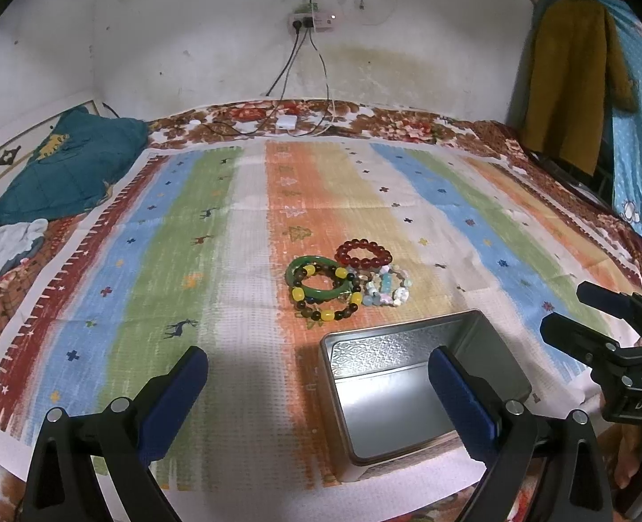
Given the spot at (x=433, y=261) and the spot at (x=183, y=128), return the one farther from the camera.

spot at (x=183, y=128)

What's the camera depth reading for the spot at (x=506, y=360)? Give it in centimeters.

16.5

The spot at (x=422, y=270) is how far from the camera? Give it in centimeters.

35.2

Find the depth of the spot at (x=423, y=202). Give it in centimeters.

51.3

